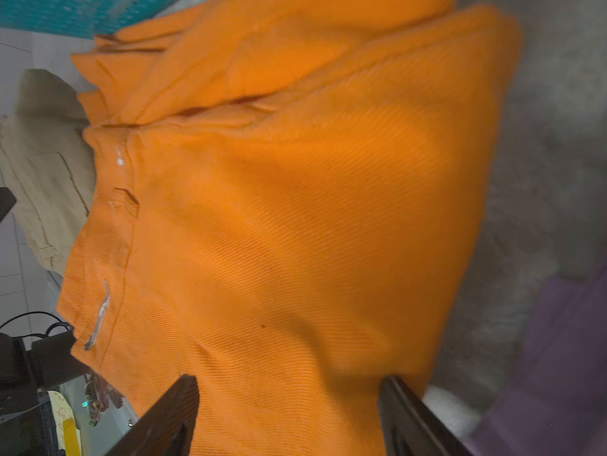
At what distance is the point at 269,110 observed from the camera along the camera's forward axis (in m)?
0.10

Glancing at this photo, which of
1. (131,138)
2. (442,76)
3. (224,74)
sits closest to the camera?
(442,76)

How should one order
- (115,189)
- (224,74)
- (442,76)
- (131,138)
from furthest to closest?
(115,189)
(131,138)
(224,74)
(442,76)

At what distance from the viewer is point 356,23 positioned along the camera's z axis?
8.7cm

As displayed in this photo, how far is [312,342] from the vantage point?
0.337 ft

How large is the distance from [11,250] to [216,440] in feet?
2.14

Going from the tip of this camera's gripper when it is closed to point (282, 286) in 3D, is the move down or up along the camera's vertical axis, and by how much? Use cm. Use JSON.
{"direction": "up", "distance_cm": 2.9}

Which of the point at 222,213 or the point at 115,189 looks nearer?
the point at 222,213

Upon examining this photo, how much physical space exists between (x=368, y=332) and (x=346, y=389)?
2.3 cm

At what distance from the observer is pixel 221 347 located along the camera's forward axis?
0.429 ft

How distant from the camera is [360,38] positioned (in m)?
0.09

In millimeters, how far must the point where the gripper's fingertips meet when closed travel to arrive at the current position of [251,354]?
37

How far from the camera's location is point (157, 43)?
0.16 metres

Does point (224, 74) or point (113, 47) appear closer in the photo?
point (224, 74)

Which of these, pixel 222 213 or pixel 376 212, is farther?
pixel 222 213

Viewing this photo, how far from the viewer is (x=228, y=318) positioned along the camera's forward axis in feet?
0.42

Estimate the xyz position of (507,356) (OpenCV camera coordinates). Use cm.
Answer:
(7.2, 4.2, 9.2)

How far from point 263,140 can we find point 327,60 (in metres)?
0.04

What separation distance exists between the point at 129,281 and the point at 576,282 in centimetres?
24.6

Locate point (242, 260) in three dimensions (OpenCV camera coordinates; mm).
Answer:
(-29, 15, 120)

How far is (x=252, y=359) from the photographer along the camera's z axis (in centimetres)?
12.3

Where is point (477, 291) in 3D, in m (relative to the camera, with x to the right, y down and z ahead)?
(0.063, 0.022, 0.095)

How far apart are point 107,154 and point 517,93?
0.800 feet

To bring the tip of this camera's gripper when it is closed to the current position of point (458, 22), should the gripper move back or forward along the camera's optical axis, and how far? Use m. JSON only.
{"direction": "back", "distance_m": 0.020}

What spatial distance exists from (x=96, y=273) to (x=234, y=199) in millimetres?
178

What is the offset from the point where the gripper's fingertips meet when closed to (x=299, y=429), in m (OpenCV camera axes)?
(0.002, 0.029, 0.015)

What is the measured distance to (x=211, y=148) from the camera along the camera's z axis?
0.12 metres
